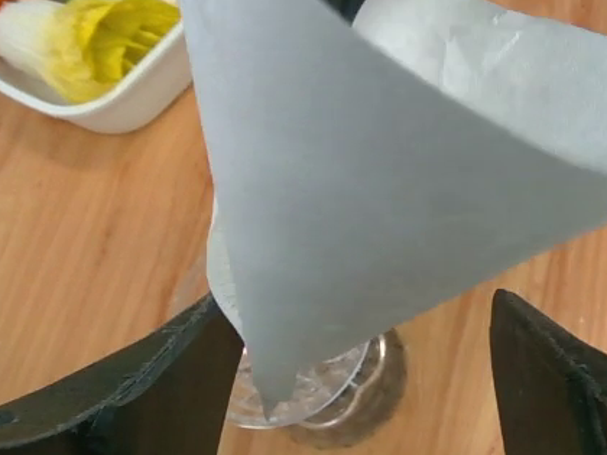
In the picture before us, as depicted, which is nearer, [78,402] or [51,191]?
[78,402]

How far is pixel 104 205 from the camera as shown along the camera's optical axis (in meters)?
0.584

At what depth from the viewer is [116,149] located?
0.606 metres

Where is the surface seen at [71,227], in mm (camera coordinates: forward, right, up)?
(583, -206, 0)

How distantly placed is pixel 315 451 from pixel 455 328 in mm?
136

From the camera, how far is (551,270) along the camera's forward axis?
1.499ft

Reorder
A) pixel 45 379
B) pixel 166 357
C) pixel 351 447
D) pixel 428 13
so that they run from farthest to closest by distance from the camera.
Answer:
pixel 45 379
pixel 351 447
pixel 428 13
pixel 166 357

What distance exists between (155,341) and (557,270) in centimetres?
40.8

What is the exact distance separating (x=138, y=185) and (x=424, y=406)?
320mm

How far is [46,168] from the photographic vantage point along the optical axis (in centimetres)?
61.8

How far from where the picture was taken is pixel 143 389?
8.9 centimetres

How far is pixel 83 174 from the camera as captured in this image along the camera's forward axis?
23.79 inches

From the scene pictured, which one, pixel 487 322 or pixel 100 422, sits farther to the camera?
pixel 487 322

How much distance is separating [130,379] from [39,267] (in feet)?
1.718

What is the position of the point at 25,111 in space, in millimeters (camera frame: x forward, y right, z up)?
(653, -275, 115)

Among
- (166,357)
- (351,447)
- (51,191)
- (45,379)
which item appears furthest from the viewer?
(51,191)

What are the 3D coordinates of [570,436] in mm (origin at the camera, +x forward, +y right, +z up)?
(86, 38, -30)

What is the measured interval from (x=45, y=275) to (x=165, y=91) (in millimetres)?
193

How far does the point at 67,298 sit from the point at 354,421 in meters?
0.273

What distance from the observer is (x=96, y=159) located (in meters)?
0.608

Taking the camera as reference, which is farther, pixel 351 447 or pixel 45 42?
pixel 45 42

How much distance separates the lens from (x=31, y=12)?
59.0 cm

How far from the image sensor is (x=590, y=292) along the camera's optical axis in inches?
17.50
